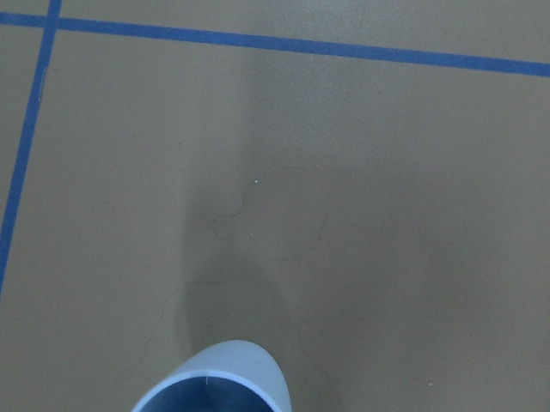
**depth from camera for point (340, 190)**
The depth is 28.9cm.

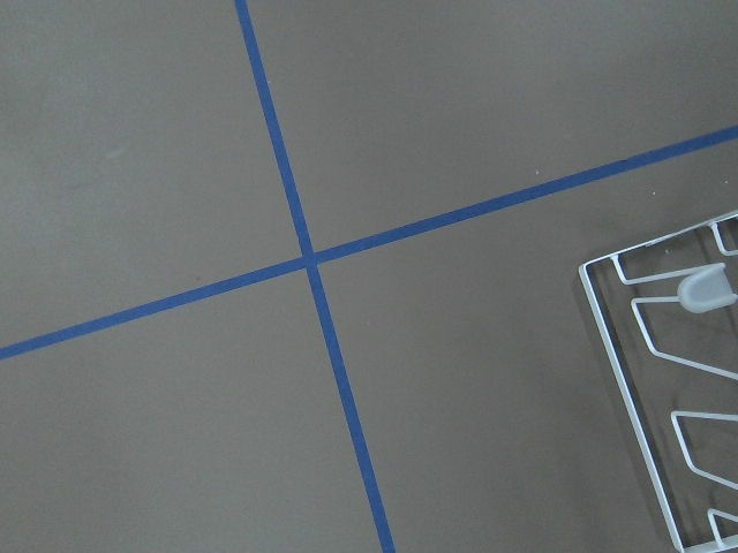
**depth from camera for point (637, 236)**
The depth is 42.5cm.

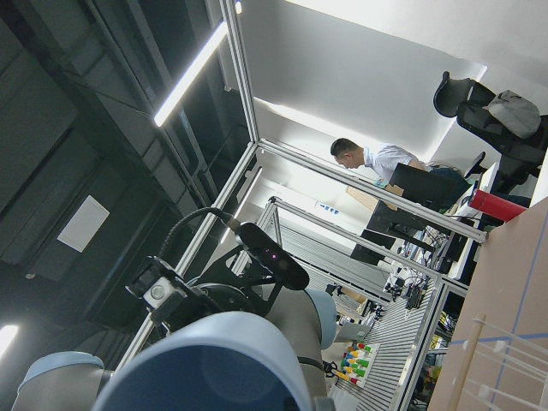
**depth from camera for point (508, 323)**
The depth is 95.4cm.

